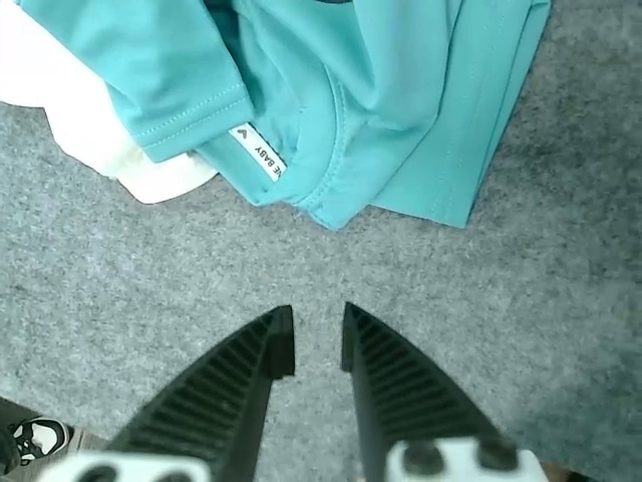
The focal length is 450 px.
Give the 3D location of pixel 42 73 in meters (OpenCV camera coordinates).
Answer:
(-0.134, -0.081, 0.219)

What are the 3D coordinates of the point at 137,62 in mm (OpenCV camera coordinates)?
(-77, -76, 192)

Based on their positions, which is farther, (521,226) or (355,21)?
(521,226)

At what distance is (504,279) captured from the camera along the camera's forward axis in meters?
0.230

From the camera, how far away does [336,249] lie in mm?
242

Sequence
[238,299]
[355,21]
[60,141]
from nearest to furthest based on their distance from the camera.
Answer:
[355,21] → [60,141] → [238,299]

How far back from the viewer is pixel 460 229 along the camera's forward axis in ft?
0.753

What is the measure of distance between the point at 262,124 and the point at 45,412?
8.87 inches

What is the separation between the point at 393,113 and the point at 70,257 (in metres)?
0.201

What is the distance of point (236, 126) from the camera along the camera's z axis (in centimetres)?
22.0

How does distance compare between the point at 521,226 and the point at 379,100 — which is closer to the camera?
the point at 379,100

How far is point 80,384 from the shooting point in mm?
280

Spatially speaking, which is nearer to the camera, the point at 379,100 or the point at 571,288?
the point at 379,100

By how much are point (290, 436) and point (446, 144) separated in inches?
7.28

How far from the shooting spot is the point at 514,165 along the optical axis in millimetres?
221

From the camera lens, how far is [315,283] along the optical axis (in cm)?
24.7

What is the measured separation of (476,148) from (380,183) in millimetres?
48

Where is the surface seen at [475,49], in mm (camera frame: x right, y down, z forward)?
(72, -89, 209)

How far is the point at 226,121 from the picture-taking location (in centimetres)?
21.6

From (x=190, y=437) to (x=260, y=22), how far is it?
0.171 m

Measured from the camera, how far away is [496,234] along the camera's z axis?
227 mm

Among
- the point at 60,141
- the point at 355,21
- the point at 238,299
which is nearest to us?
the point at 355,21

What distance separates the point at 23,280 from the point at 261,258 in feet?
0.486
